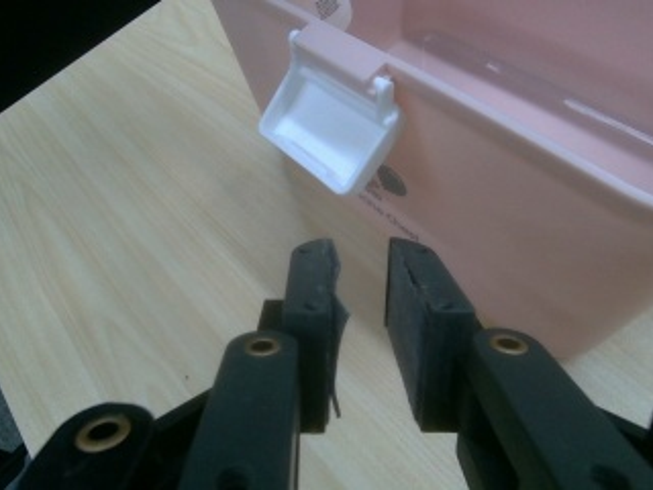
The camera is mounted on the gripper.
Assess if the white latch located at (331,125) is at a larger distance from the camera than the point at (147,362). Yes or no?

no

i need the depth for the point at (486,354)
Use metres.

0.067

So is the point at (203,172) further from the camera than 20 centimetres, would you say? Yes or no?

yes

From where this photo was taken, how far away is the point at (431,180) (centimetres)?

14.7

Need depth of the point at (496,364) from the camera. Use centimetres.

6.5

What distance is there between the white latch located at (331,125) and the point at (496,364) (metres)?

0.099

